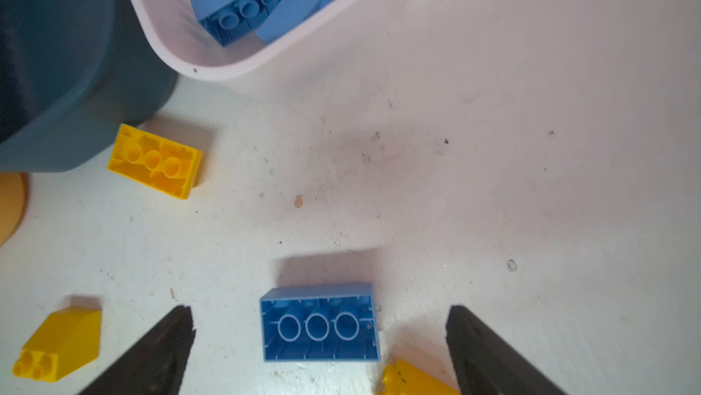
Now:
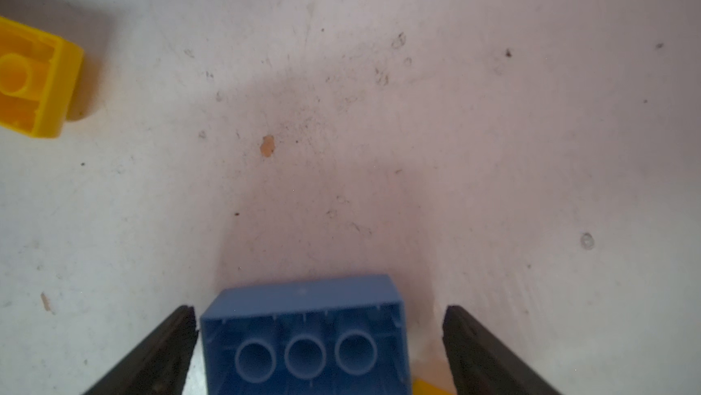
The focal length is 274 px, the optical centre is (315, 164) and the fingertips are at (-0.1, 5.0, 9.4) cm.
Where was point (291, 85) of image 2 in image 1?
[312, 165]
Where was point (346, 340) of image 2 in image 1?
[340, 318]
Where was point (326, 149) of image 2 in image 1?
[333, 203]
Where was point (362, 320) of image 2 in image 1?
[351, 307]
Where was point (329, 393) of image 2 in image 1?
[332, 351]
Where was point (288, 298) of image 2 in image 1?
[308, 291]
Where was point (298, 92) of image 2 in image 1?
[316, 169]
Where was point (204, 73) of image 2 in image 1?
[263, 159]
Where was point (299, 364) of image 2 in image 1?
[314, 332]
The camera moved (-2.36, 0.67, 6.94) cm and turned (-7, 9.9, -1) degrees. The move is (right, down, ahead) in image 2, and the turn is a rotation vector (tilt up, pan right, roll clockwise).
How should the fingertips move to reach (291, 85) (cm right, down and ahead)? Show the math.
Match in image 1: (312, 165)
Lens distortion: small, but non-square pixels can throw off triangulation
Estimated depth ≈ 10.7 cm
Right of the camera ≈ -0.9 cm
Down from the camera ≈ -2.9 cm
From the fingertips = (right, down, depth) − fingertips = (-0.9, -2.9, 10.7) − (-0.1, 5.0, 9.4) = (-0.8, -7.9, 1.3) cm
If I closed now, would that point be between the fingertips? no
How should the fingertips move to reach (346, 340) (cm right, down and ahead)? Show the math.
Match in image 1: (340, 318)
Lens distortion: small
Without the rotation = (340, 318) rotated by (7, -9.9, 1) degrees = (290, 277)
Disparity in y = 277 − 340 = -63 px
Pixels from centre = 277 − 164 = 113 px
Depth = (focal length × move down − pixels from centre × move ahead) ÷ disparity = (274 × 0.67 − 113 × 6.94) ÷ (-63) = (183.58 − 784.22) ÷ (-63) = -600.64 ÷ (-63) = 9.5 cm
Right of the camera ≈ 1.1 cm
Down from the camera ≈ 5.7 cm
From the fingertips = (right, down, depth) − fingertips = (1.1, 5.7, 9.5) − (-0.1, 5.0, 9.4) = (1.2, 0.7, 0.1) cm
If I closed now, would that point be between the fingertips? yes
